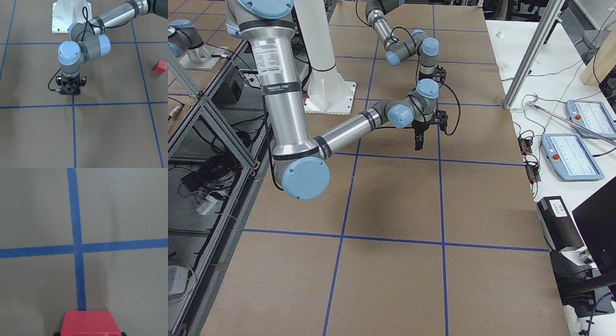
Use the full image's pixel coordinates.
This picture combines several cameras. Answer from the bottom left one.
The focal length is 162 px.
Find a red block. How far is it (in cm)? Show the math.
Pixel: (91, 322)
Edges: (62, 323), (116, 323)
Size in pixels = 116 - 62 = 54 px
Real size ≈ 5.1 cm
Depth = focal length · real size / size in pixels = 162 · 5.1 / 54 = 15.3 cm
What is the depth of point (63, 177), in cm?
18.0
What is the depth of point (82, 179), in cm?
18.0
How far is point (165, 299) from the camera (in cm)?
18.7
